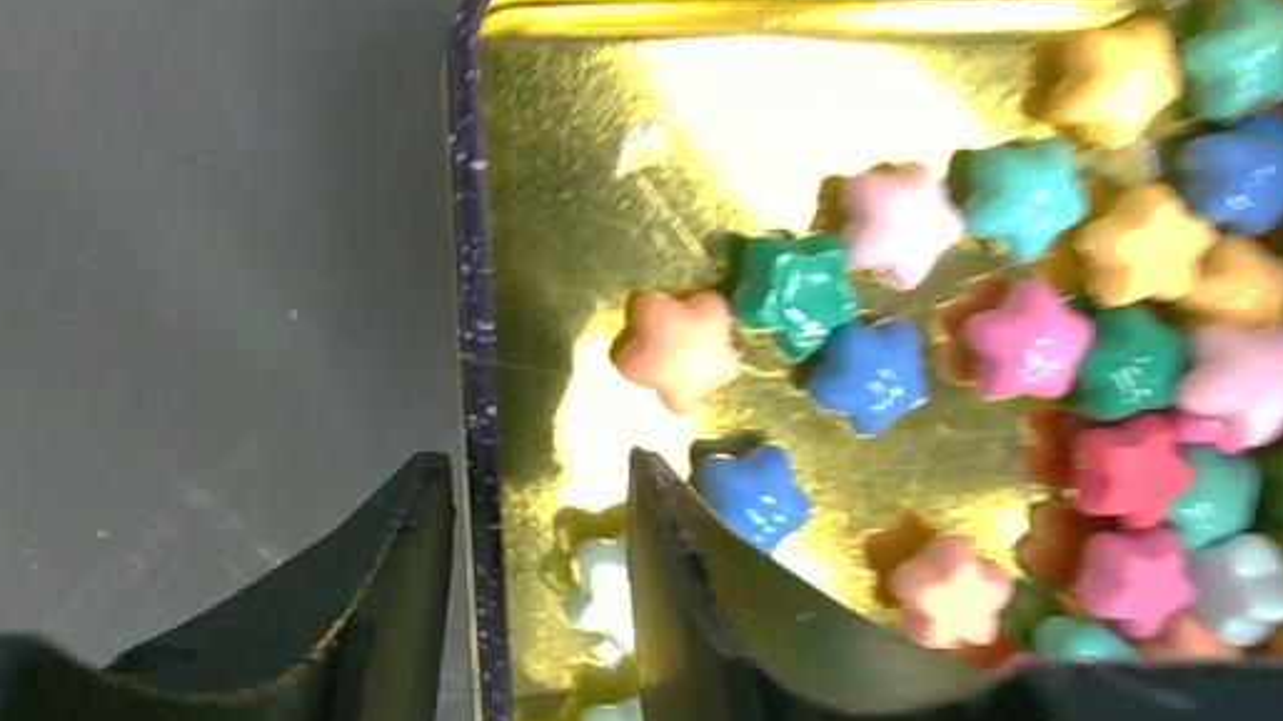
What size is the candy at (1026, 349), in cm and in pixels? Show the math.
True size ≈ 2.3 cm
Edges: (979, 385), (1076, 311)
Size in the image = √((1076 - 979)² + (385 - 311)²) = 122 px
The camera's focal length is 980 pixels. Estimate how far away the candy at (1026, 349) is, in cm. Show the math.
Distance from the camera = focal length · true size / size in the image = 980 · 2.3 / 122 = 18.5 cm
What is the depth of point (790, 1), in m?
0.172
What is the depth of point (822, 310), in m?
0.180
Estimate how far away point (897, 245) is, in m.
0.181
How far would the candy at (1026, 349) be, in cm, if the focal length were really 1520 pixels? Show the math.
Distance from the camera = focal length · true size / size in the image = 1520 · 2.3 / 122 = 28.7 cm
